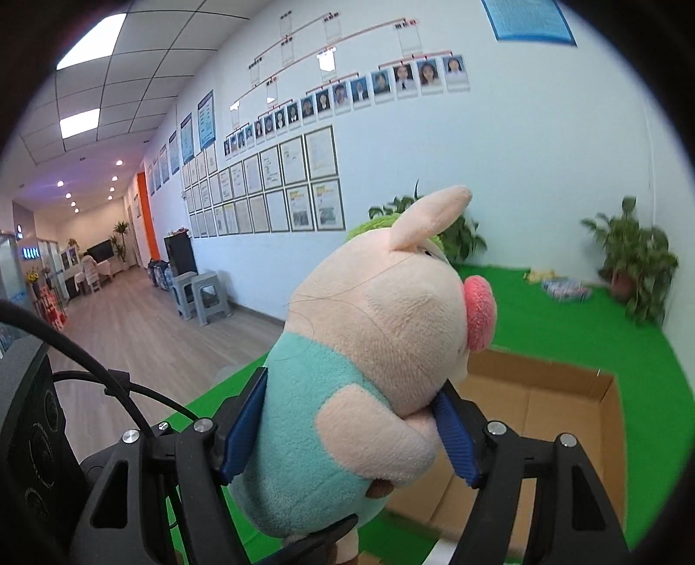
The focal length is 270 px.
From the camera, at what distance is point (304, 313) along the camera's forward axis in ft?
0.345

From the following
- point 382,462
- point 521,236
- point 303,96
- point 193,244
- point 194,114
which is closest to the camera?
point 382,462

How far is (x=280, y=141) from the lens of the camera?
58.96 inches

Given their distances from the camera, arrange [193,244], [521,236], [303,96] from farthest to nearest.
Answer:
[193,244], [303,96], [521,236]

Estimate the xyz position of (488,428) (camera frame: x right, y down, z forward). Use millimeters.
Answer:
(44, 40, 70)

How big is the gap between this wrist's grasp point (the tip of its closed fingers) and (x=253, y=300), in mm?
2514

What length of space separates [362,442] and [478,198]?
115.9 cm

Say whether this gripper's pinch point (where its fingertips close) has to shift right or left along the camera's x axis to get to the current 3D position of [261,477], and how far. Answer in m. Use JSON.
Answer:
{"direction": "left", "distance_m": 0.033}

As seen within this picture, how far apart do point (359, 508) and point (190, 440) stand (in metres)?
0.068

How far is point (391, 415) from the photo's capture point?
82mm

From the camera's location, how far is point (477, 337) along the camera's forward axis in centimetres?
10.2

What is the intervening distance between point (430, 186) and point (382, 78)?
610mm

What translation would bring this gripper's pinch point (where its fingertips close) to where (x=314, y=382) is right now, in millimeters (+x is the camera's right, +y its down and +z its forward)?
(-13, -9, -42)

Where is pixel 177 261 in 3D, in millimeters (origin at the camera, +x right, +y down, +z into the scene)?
(-2254, -512, 2962)

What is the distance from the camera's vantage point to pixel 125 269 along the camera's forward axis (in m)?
5.196

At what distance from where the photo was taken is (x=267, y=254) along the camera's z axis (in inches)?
80.42

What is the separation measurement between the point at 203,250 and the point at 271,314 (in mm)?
1364

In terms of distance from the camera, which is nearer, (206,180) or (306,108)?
(306,108)

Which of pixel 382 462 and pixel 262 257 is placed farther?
pixel 262 257

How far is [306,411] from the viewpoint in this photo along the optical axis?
3.26 inches

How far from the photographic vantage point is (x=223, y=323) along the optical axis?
2504mm

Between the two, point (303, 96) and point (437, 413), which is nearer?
point (437, 413)

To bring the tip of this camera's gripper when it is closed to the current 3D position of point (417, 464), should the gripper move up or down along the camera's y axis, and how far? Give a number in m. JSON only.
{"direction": "down", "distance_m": 0.020}

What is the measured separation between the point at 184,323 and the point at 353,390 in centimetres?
315.6

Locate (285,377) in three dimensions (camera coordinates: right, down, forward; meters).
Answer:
(-0.024, 0.028, 0.094)

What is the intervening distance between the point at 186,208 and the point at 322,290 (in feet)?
11.563

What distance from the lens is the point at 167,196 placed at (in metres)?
3.127
